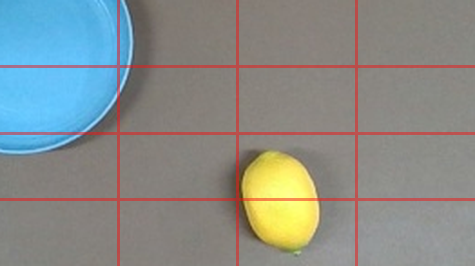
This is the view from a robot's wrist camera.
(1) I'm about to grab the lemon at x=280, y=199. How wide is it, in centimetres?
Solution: 6.4
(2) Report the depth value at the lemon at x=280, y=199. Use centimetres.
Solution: 58.0
